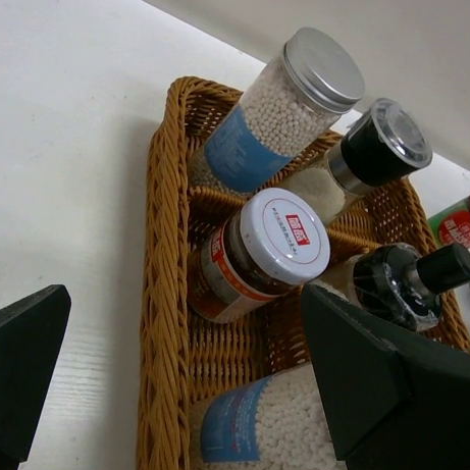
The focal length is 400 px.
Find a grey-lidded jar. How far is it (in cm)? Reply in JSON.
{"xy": [312, 82], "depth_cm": 23.2}
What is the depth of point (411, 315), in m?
0.23
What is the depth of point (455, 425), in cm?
6.0
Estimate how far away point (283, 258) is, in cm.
22.5
